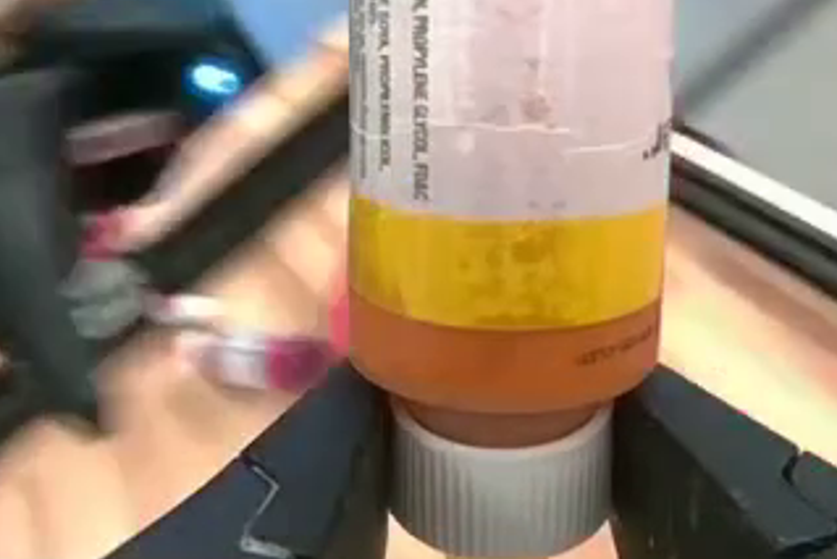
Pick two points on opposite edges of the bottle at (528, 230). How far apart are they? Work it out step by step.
Physical size ≈ 3.4 cm
Opposite edges: (350, 230), (665, 230)
Size in the image = 665 − 350 = 315 px
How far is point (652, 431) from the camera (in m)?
0.088
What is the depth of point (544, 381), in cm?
8.8
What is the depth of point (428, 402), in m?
0.090
